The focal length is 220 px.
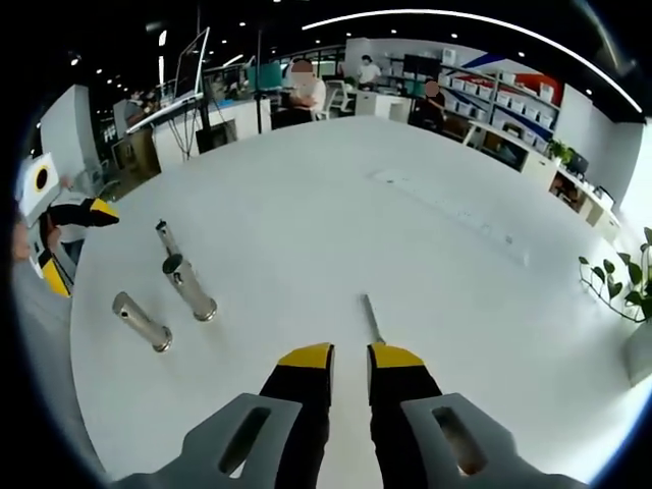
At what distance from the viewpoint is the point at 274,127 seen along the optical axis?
7.075ft

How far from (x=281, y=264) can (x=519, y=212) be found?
18.29 inches

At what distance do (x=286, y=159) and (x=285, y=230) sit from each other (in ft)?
0.780

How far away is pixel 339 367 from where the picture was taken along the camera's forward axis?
142 mm

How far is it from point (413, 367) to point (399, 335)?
0.291 ft

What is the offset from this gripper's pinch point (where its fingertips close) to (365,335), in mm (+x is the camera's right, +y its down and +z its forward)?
(17, 8, 37)

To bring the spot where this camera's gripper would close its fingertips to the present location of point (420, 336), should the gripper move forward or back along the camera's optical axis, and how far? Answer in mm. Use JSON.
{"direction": "forward", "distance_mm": 35}

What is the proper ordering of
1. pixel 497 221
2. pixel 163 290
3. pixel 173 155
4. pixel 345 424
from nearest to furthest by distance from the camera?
pixel 345 424
pixel 163 290
pixel 497 221
pixel 173 155

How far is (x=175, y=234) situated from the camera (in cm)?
23.6

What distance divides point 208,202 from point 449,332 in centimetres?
36.4

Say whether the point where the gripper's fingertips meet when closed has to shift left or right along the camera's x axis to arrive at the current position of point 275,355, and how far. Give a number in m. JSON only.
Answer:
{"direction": "left", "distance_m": 0.053}

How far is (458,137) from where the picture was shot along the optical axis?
390.8 centimetres

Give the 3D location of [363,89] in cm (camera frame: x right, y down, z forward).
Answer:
(49.0, -324.4, 350.7)

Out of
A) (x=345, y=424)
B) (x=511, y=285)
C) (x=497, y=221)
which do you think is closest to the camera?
(x=345, y=424)

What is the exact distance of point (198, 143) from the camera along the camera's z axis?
1.497 m

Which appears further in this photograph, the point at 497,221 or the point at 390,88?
the point at 390,88

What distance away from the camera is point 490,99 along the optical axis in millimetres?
2973

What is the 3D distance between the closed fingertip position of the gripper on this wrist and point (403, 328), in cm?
6.5

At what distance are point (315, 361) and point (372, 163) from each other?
402mm

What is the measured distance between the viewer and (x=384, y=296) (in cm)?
19.0

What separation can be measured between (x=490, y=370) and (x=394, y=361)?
0.131 meters

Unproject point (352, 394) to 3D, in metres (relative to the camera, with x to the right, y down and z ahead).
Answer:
(0.010, 0.104, 0.127)

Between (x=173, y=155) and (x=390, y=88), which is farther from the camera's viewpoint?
(x=390, y=88)

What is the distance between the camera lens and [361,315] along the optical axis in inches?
6.92

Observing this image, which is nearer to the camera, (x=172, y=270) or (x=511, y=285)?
(x=172, y=270)

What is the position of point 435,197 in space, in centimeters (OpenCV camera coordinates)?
(16.2, -8.6, 33.0)

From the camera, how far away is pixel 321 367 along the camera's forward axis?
0.083 meters
